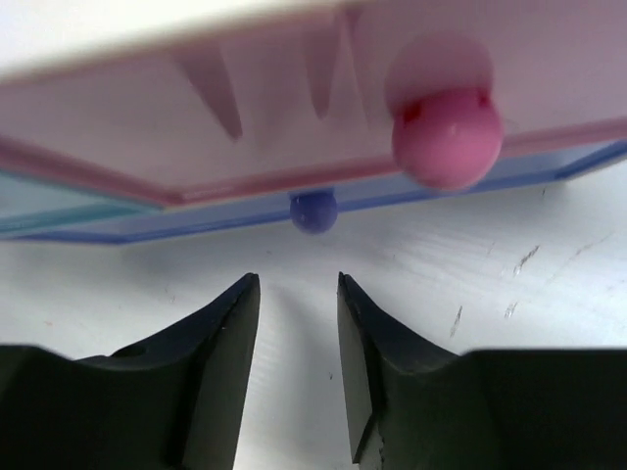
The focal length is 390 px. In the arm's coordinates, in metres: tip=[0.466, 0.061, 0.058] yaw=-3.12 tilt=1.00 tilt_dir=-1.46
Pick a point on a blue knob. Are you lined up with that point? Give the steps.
Blue knob: pixel (313, 210)
Spot straight below the gripper: (313, 283)
Error right in the image ≈ 0.008 m
Error up in the image ≈ 0.027 m
Image right, in the arm's axes = (cos(yaw), sin(yaw)) = (cos(-3.12), sin(-3.12)) = (-1.000, -0.022)
Image up, in the arm's axes = (-sin(yaw), cos(yaw)) = (0.022, -1.000)
Move = error right * image right + error up * image up = 0.008 * (-1.000, -0.022) + 0.027 * (0.022, -1.000) = (-0.007, -0.027) m
New position = tip + move = (0.466, 0.061) + (-0.007, -0.027) = (0.459, 0.034) m
Distance to move = sqrt((-0.007)^2 + (-0.027)^2) = 0.028 m
Lined up (within 0.02 m)? 0.028 >= 0.02, so no
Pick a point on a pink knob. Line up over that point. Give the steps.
Pink knob: pixel (448, 136)
Spot straight below the gripper: (313, 283)
Error right in the image ≈ 0.041 m
Error up in the image ≈ 0.024 m
Image right, in the arm's axes = (cos(yaw), sin(yaw)) = (cos(-3.12), sin(-3.12)) = (-1.000, -0.022)
Image up, in the arm's axes = (-sin(yaw), cos(yaw)) = (0.022, -1.000)
Move = error right * image right + error up * image up = 0.041 * (-1.000, -0.022) + 0.024 * (0.022, -1.000) = (-0.040, -0.025) m
New position = tip + move = (0.466, 0.061) + (-0.040, -0.025) = (0.426, 0.036) m
Distance to move = sqrt((-0.040)^2 + (-0.025)^2) = 0.047 m
Lined up before moving (within 0.02 m)? 0.047 >= 0.02, so no
